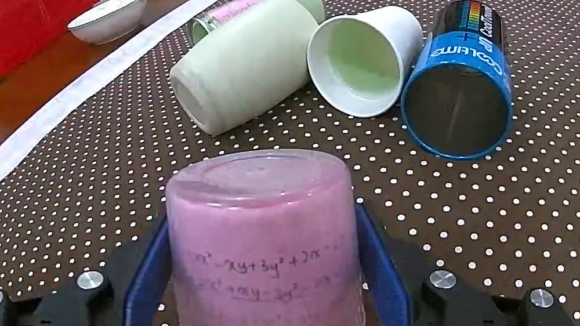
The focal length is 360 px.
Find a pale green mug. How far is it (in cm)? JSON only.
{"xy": [241, 64], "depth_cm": 24.0}
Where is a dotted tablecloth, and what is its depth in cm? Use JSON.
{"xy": [555, 226], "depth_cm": 13.3}
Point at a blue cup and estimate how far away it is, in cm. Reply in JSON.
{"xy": [463, 86], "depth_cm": 16.8}
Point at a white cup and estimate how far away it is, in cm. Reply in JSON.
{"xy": [363, 58], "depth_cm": 24.6}
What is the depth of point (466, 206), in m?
0.164
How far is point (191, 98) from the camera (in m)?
0.240
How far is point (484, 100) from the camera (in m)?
0.164
